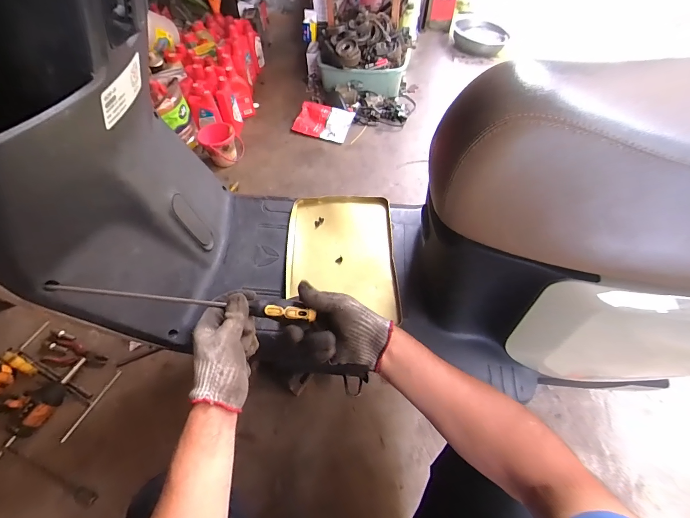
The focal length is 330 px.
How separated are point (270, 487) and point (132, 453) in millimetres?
389

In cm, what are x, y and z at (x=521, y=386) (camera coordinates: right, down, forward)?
(29.5, 21.4, 54.5)

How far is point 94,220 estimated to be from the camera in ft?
1.365

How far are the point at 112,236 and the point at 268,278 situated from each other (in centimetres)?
25.3

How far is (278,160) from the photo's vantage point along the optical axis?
1483mm

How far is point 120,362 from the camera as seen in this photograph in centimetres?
97.2

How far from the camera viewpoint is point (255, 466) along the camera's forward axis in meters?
0.814

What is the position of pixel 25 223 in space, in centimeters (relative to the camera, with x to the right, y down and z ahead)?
(-33.1, -3.7, 33.8)

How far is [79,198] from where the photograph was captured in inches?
14.88

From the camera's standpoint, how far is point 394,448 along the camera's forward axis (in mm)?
832

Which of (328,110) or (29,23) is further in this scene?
(328,110)

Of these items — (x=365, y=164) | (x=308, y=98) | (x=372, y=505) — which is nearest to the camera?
(x=372, y=505)

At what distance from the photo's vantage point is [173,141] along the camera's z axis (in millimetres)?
599

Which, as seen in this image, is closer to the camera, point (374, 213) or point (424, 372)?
point (424, 372)

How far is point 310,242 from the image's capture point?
2.194 ft

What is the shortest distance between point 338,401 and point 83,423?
0.700 meters

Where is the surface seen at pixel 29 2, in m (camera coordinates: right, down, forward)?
(-0.255, -0.207, 0.263)

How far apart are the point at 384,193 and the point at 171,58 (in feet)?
4.212

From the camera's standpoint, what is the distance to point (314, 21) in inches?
76.60

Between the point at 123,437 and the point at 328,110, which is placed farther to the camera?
the point at 328,110

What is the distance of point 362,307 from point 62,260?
1.264 feet

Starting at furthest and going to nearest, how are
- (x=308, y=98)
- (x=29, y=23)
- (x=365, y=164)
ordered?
(x=308, y=98), (x=365, y=164), (x=29, y=23)

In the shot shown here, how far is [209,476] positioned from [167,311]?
0.976ft
